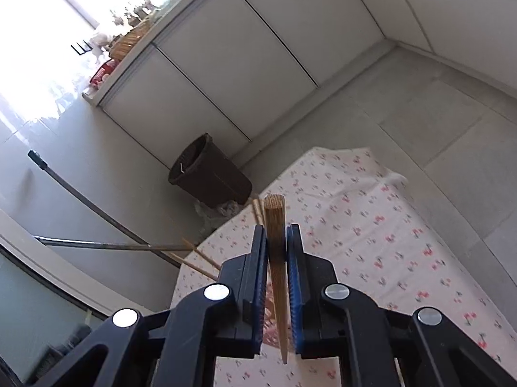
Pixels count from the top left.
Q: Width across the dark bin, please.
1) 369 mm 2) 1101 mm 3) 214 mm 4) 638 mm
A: 3) 214 mm
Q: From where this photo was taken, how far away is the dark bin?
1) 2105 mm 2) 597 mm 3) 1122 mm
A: 3) 1122 mm
